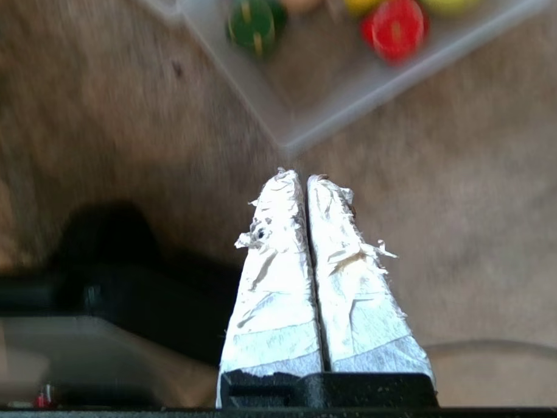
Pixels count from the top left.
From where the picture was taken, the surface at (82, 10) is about 17.4 inches away.
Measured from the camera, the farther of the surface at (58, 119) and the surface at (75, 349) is the surface at (58, 119).
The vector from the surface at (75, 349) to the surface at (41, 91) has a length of 13.6 inches.
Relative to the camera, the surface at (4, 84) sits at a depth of 19.7 inches.
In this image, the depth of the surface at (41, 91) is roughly 19.6 inches.
